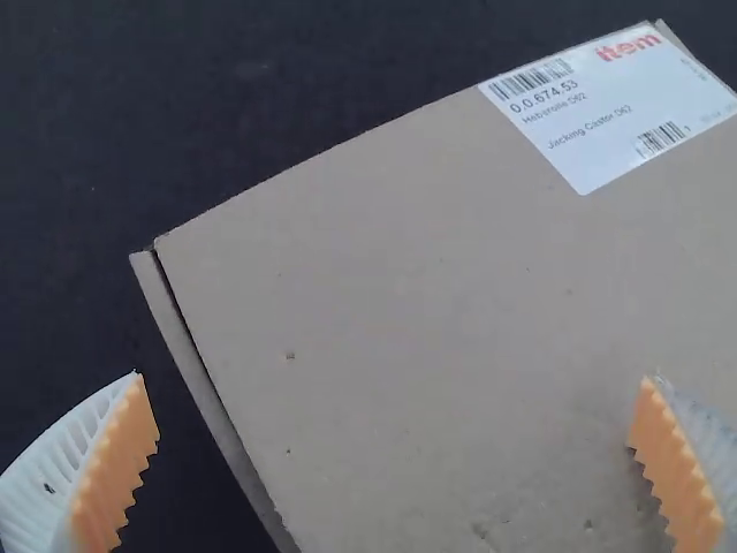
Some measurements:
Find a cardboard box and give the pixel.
(438, 347)

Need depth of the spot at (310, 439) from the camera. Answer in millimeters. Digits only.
134

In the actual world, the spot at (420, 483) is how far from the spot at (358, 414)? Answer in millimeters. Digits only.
20

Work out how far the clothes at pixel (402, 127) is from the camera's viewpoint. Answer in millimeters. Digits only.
clothes not visible

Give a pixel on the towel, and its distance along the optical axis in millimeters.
no towel in this image

